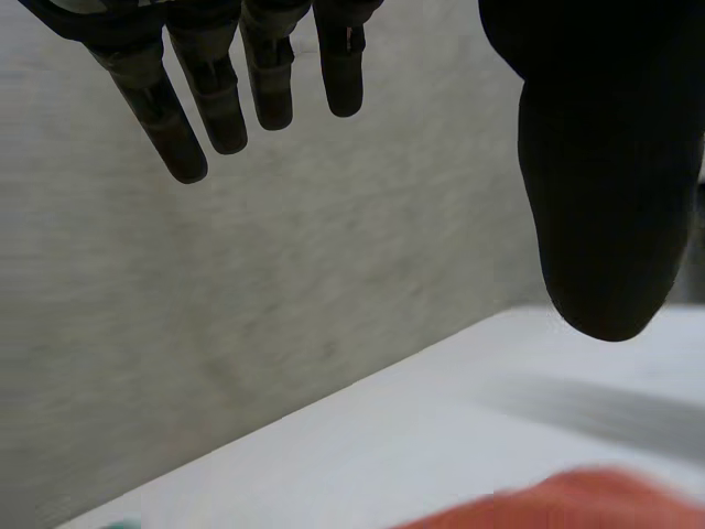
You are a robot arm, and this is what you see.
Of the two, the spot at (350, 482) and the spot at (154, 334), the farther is the spot at (154, 334).
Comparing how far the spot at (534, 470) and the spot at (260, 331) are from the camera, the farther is the spot at (260, 331).
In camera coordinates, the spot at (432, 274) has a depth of 84.0 cm.
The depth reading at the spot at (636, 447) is 37.3 cm.
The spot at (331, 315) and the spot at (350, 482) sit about 31.9 cm from each other.
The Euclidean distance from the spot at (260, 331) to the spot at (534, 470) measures 41.9 cm.
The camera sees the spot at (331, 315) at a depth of 72.2 cm.
